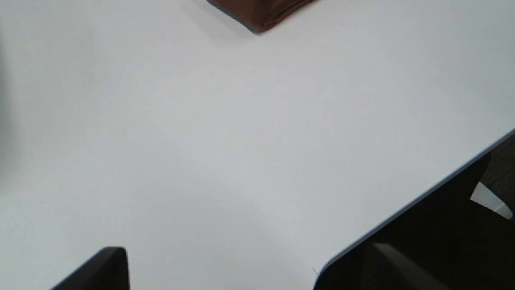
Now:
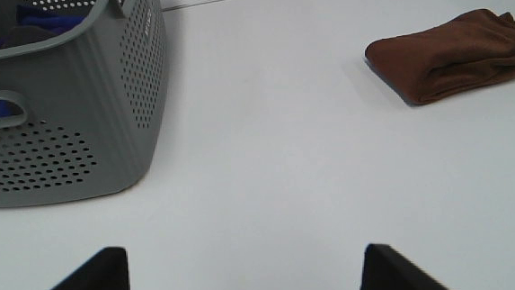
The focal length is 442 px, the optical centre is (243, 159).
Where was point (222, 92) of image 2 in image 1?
[56, 64]
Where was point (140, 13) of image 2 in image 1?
out of view
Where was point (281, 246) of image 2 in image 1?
[166, 213]
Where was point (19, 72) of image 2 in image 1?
out of view
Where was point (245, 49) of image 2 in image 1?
[70, 9]
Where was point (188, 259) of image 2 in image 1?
[69, 260]
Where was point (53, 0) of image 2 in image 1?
out of view
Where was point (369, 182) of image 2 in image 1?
[236, 122]
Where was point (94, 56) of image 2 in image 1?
out of view
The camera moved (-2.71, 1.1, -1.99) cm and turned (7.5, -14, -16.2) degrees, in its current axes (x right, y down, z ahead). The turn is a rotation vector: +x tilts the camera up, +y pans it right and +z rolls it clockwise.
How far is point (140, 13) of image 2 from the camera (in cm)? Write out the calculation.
Same point in image 1: out of view, so can't triangulate
Depth ≈ 45.7 cm
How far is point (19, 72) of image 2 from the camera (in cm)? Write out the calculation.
Same point in image 1: out of view, so can't triangulate
Depth ≈ 32.9 cm
